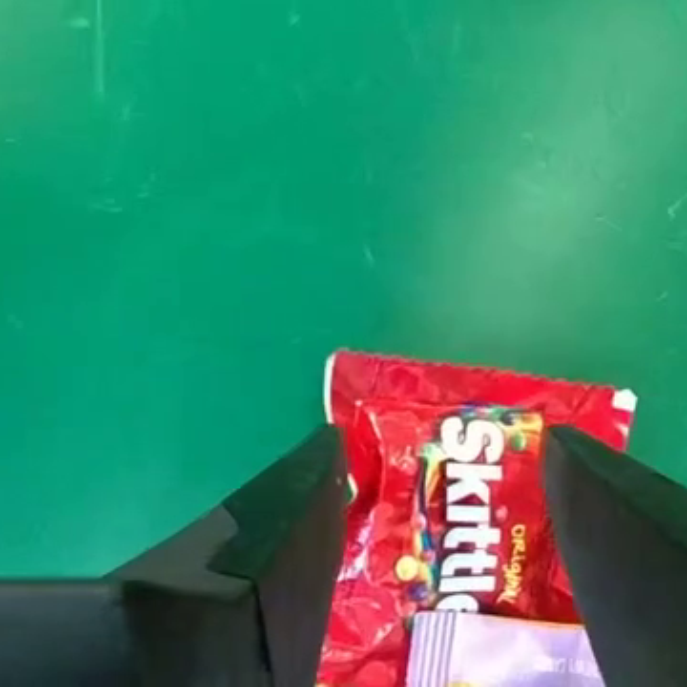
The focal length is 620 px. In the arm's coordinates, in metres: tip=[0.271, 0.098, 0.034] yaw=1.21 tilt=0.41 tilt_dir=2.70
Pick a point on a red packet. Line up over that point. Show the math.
Red packet: pixel (460, 506)
Where the gripper would land: (439, 443)
Offset right in the image ≈ 0.005 m
Offset up in the image ≈ -0.013 m
Image right, in the arm's axes = (cos(yaw), sin(yaw)) = (cos(1.21), sin(1.21)) = (0.353, 0.936)
Image up, in the arm's axes = (-sin(yaw), cos(yaw)) = (-0.936, 0.353)
Move = offset right · image right + offset up · image up = 0.005 · (0.353, 0.936) + (-0.013) · (-0.936, 0.353) = (0.014, 0.000) m
New position = tip + move = (0.271, 0.098) + (0.014, 0.000) = (0.285, 0.098) m
Distance to move = √(0.014² + 0.000²) = 0.014 m
Lined up already (within 0.02 m)? 0.014 < 0.02, so yes
